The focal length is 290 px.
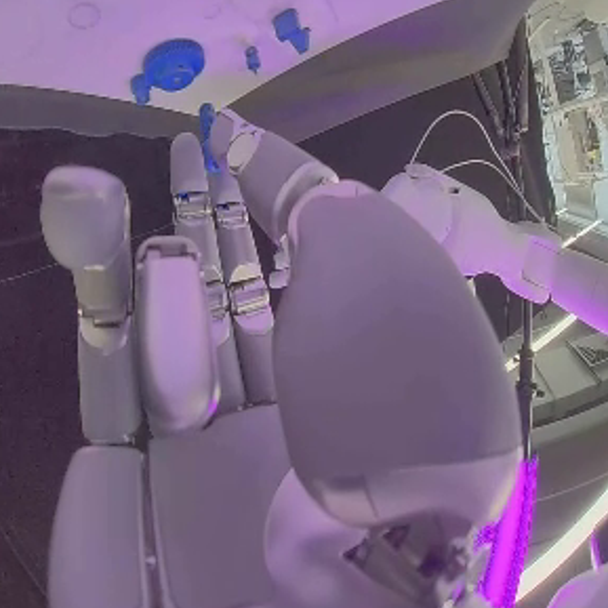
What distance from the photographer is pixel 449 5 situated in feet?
0.765

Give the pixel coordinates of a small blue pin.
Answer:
(205,123)

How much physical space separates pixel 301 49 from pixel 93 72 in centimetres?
20.0

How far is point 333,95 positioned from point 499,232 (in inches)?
13.71

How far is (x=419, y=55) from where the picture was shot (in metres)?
0.371

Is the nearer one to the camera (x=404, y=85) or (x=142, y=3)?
(x=142, y=3)

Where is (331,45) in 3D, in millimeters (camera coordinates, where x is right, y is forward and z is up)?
(35, 275, 243)

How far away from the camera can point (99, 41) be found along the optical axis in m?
0.141

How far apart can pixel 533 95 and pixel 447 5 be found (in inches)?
53.30

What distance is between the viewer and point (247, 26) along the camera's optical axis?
19.9 cm

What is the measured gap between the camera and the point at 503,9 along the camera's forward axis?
24.9 cm

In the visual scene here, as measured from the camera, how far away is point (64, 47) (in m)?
0.126

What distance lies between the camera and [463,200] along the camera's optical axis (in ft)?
1.112

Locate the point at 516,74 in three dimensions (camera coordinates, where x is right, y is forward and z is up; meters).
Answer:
(0.542, 0.490, 0.425)

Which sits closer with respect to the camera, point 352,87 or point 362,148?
point 352,87

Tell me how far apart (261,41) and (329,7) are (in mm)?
73

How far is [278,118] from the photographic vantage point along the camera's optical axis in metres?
0.494

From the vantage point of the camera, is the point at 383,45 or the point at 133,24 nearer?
the point at 133,24
